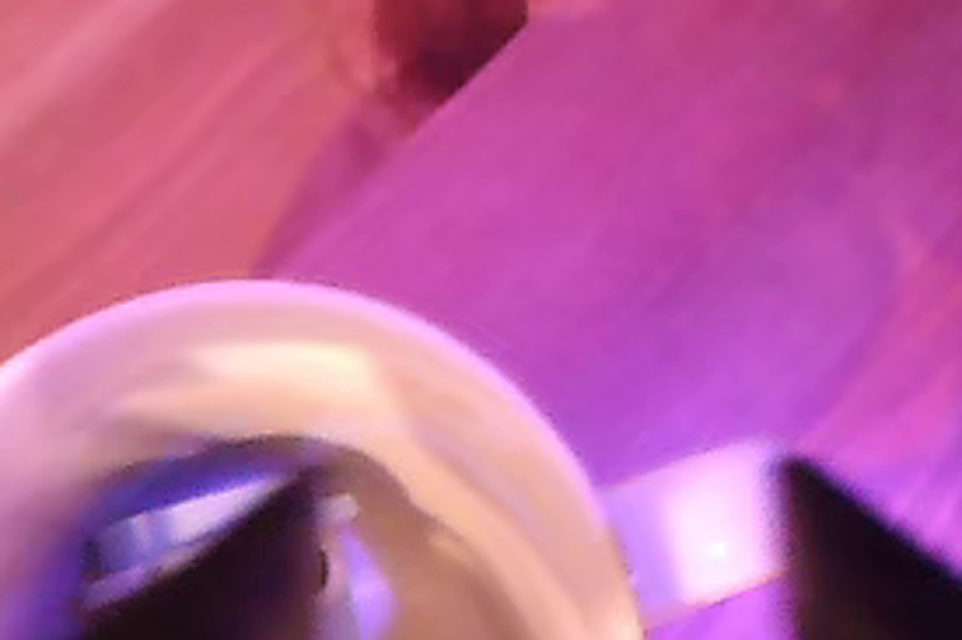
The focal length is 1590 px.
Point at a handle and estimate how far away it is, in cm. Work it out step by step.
Position in the image: (694, 519)
Endpoints: (686, 458), (733, 593)
Size in the image = sqrt((733 - 686)**2 + (593 - 458)**2) = 143 px
Physical size ~ 1.5 cm
Depth = focal length * physical size / size in the image = 1590 * 1.5 / 143 = 16.7 cm
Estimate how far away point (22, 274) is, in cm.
24.1
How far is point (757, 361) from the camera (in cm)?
24.3
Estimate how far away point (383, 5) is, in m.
0.261
